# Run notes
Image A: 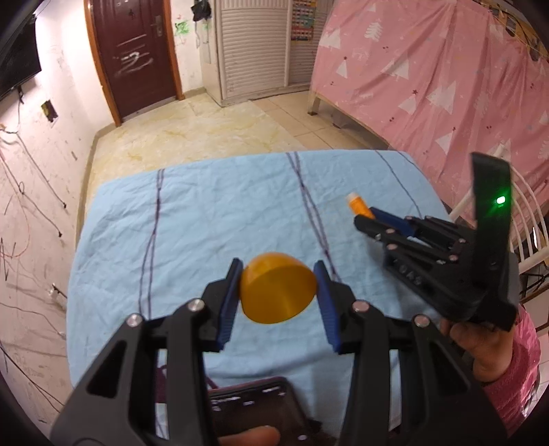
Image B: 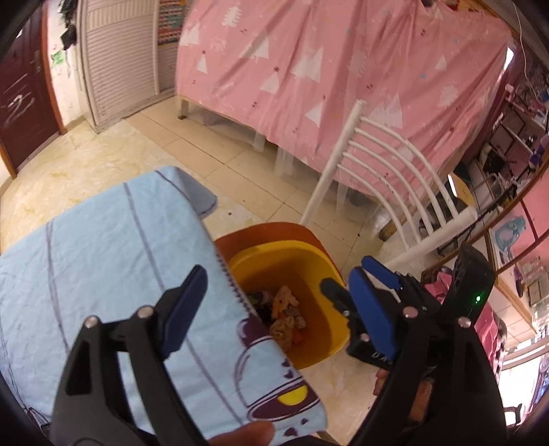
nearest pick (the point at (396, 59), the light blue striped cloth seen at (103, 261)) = the light blue striped cloth seen at (103, 261)
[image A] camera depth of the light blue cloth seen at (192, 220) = 250 mm
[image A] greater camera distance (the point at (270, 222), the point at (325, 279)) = the point at (270, 222)
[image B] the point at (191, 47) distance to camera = 1103 mm
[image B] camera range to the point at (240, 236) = 657 mm
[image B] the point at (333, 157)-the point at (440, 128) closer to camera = the point at (333, 157)
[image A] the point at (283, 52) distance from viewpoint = 1724 mm
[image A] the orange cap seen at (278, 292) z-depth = 102 mm
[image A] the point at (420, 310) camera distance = 187 mm
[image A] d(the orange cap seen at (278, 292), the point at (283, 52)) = 2396 mm
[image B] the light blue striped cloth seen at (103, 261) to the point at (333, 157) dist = 540 mm
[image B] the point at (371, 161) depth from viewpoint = 1077 mm
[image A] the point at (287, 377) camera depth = 153 mm
